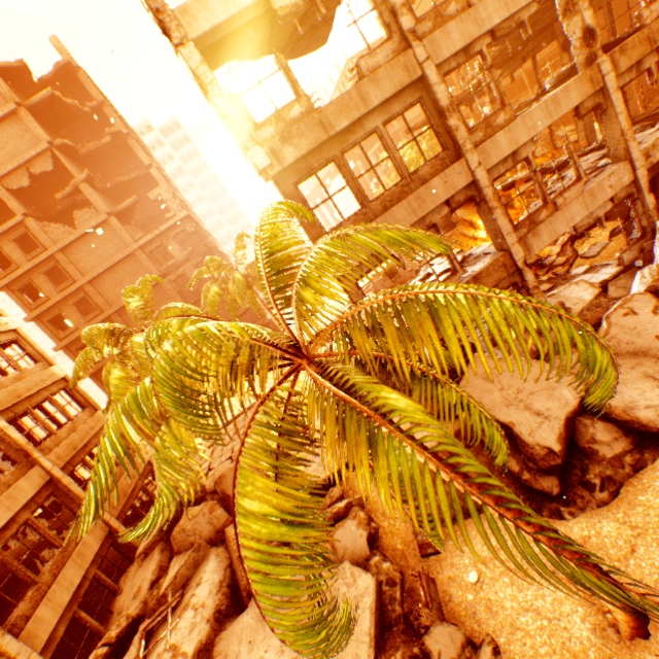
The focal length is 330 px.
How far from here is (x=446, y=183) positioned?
9.18 m

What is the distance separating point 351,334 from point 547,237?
30.6 ft

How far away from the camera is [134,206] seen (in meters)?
28.2

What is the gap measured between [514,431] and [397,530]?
4395 mm

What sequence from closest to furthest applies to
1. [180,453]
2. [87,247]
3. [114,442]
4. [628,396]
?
[114,442] < [180,453] < [628,396] < [87,247]

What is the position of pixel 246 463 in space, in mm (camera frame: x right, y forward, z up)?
(-855, 3400, -1387)

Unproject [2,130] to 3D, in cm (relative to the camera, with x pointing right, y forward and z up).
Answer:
(-2467, 2486, 1503)

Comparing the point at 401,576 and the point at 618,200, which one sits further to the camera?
the point at 618,200

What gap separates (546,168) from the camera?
15.1 metres

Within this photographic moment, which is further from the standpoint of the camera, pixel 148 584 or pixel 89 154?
pixel 89 154

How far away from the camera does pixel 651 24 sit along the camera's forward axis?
978 centimetres

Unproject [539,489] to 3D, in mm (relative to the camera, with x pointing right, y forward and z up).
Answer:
(4715, 7414, -3603)

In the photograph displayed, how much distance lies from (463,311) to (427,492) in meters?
1.82

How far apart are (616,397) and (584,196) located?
6.46m

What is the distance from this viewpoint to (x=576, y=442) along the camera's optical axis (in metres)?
7.57

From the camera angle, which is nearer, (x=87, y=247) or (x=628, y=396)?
(x=628, y=396)

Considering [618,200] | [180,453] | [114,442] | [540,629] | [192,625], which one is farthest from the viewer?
[618,200]

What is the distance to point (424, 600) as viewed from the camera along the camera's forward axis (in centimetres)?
748

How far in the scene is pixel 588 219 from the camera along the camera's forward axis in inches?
414

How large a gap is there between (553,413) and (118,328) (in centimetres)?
1696

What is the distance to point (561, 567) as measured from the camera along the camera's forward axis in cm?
241

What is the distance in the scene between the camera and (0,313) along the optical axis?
15359mm

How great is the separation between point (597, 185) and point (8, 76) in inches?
1557
